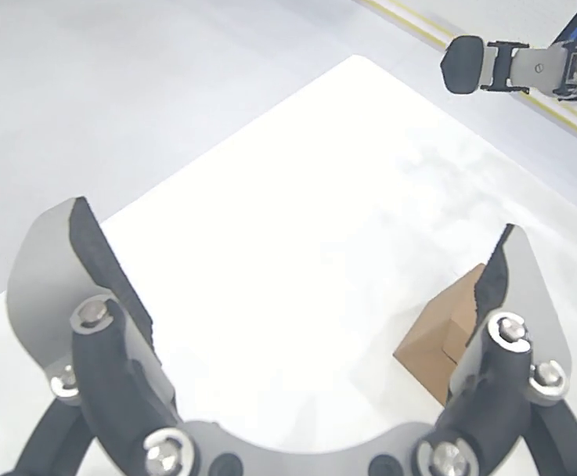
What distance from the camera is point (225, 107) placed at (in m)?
1.433

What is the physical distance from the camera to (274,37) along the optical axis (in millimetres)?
1883

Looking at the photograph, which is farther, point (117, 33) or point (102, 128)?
point (117, 33)

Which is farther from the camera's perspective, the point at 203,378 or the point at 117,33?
the point at 117,33

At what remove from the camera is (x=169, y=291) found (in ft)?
0.971

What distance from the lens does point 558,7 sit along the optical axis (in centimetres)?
211.4

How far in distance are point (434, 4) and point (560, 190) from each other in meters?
1.602

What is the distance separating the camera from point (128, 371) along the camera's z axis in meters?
0.077

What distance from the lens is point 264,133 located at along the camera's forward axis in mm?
440

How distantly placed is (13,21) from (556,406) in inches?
74.05

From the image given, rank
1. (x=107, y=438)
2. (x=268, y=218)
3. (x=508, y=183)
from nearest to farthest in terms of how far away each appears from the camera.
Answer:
1. (x=107, y=438)
2. (x=268, y=218)
3. (x=508, y=183)

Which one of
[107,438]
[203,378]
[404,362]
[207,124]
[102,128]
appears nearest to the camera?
[107,438]

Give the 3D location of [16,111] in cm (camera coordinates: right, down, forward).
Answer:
(-82.7, -38.3, 112.5)

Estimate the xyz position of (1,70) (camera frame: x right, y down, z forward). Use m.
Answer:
(-0.946, -0.550, 1.200)

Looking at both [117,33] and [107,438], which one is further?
[117,33]

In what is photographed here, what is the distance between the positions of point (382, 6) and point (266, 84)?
5.656ft

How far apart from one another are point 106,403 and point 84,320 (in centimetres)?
1.7

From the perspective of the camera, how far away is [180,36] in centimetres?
162.1

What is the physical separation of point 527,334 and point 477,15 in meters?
3.060

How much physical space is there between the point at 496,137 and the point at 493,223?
1928mm

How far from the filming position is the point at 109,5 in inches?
62.89

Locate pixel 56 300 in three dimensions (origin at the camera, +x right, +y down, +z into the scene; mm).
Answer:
(-48, 13, 80)

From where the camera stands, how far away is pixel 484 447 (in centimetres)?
6.4
